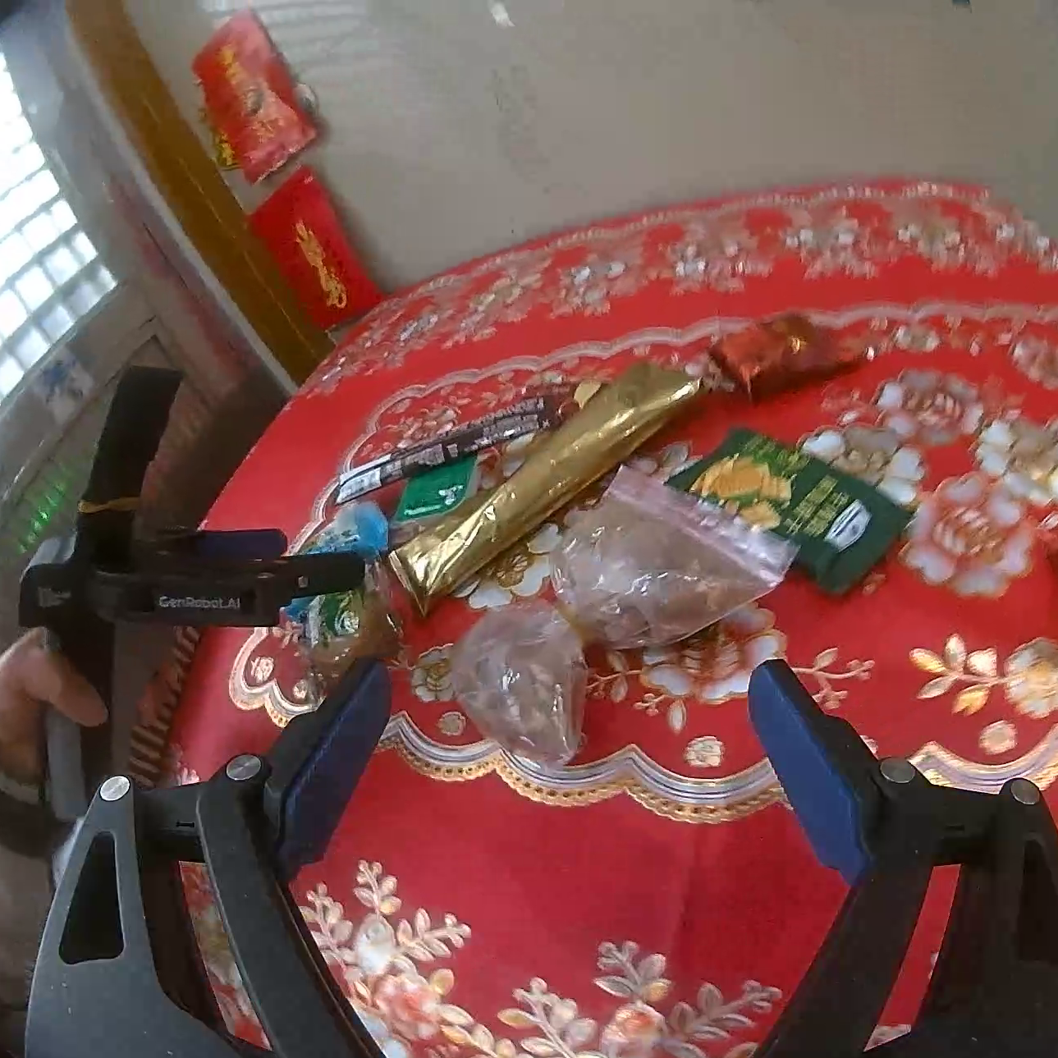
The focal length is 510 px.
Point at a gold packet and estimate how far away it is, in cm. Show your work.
Pixel: (647, 394)
Endpoints: (405, 587), (679, 371)
Span in pixels = √((679 − 405)² + (587 − 371)²) = 349 px
Real span ≈ 17.1 cm
Distance from the camera = focal length × real span ÷ span in pixels = 510 × 17.1 ÷ 349 = 25.0 cm
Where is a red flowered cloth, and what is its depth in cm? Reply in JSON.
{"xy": [638, 902], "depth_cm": 12.4}
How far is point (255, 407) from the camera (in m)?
0.700
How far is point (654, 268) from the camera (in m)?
0.381
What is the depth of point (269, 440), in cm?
48.2
